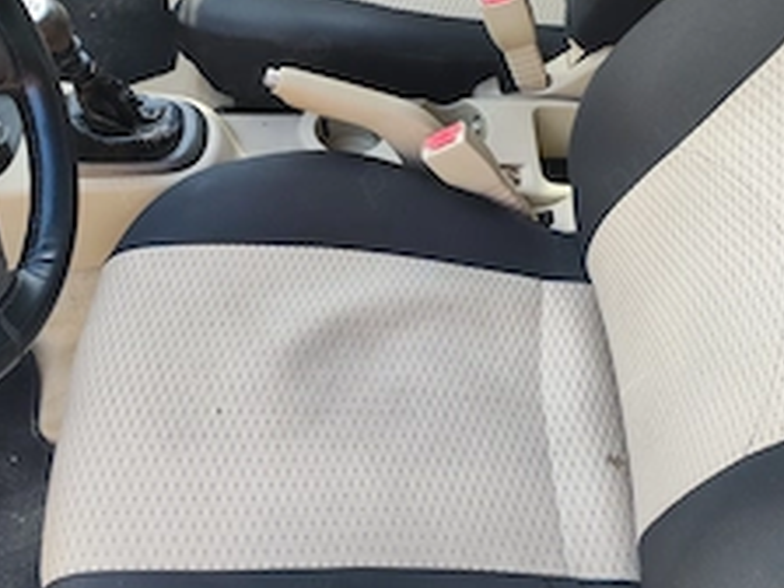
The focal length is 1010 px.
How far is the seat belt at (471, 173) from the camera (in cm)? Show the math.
Endpoints: (454, 121), (529, 215)
Real span ≈ 12.2 cm
Apparent span = √((529 − 454)² + (215 − 121)²) = 120 px
Distance from the camera = focal length × real span / apparent span = 1010 × 12.2 / 120 = 102.7 cm
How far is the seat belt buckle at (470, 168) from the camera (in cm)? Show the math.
Endpoints: (442, 127), (530, 215)
Real span ≈ 12.6 cm
Apparent span = √((530 − 442)² + (215 − 127)²) = 124 px
Distance from the camera = focal length × real span / apparent span = 1010 × 12.6 / 124 = 102.6 cm
